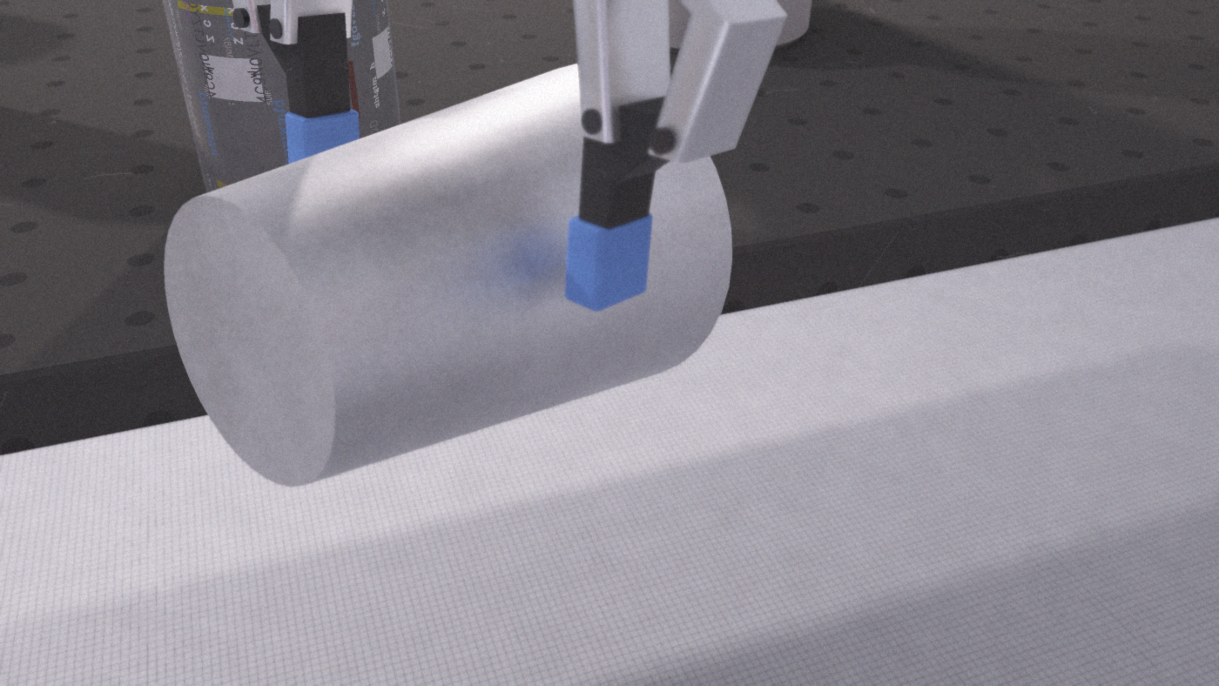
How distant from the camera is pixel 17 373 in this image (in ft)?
1.04

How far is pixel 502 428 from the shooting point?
173.1 cm

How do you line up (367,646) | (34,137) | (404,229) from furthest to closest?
(367,646)
(34,137)
(404,229)

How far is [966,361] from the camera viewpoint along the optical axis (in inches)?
75.38

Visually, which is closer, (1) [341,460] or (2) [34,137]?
(1) [341,460]

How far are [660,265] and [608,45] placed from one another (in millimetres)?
65

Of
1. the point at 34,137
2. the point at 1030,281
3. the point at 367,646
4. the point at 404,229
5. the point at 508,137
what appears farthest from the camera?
the point at 1030,281

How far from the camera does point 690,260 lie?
0.23 meters

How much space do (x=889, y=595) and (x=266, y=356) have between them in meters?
1.37

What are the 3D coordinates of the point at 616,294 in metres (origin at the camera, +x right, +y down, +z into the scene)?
(0.001, -0.009, 0.194)

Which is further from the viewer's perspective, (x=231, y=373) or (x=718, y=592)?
(x=718, y=592)

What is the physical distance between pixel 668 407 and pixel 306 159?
1.60 meters

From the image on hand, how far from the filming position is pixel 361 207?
18.7 centimetres

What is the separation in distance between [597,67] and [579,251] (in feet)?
0.11

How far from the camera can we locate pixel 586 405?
178.8 centimetres

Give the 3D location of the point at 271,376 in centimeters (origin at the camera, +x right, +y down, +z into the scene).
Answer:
(-6.3, 0.6, 19.1)

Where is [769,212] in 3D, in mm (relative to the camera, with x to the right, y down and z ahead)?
(65, -53, 414)

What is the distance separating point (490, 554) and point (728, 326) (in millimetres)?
744

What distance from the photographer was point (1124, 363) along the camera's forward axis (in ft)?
6.29

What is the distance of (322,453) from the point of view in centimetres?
18.7

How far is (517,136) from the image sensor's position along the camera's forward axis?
0.21m

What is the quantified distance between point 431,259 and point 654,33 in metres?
0.06
